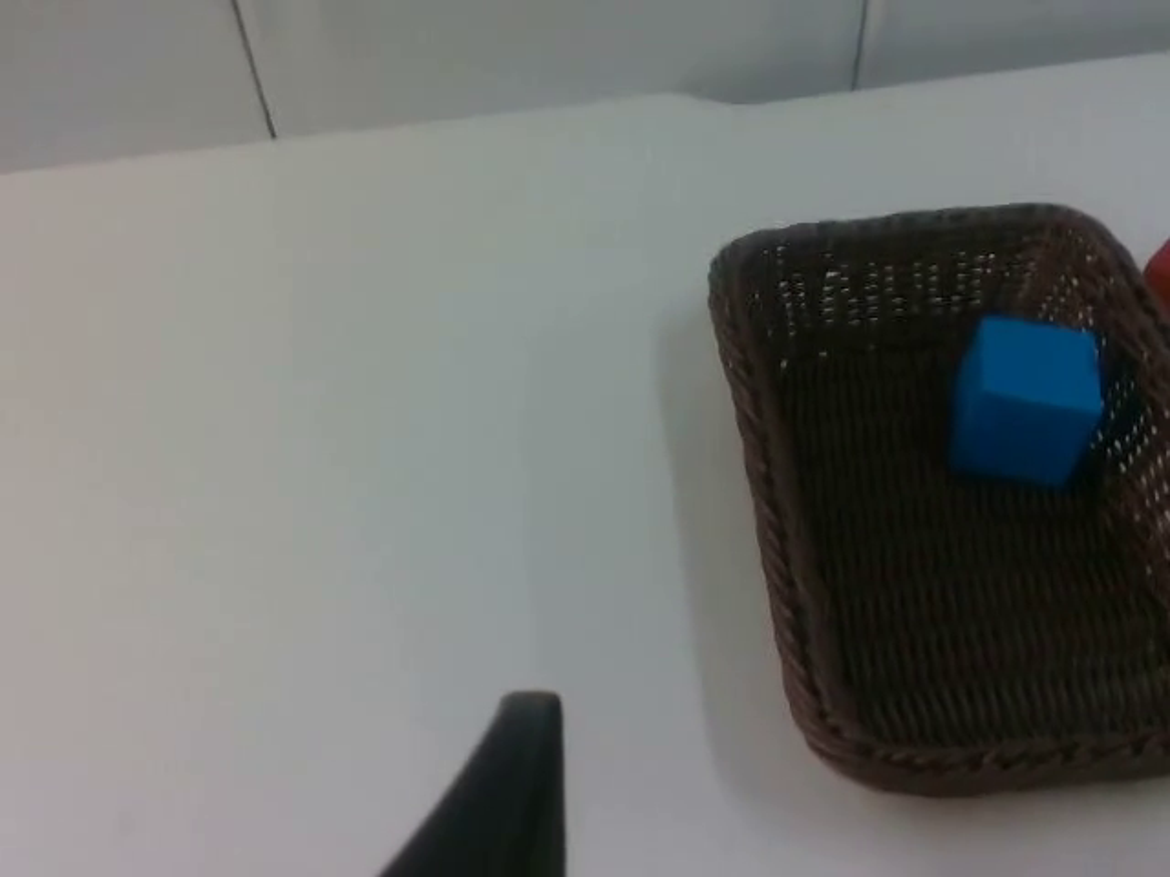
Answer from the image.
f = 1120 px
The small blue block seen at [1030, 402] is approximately 6.4 centimeters in width.
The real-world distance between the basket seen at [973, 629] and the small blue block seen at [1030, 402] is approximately 9.7 centimeters.
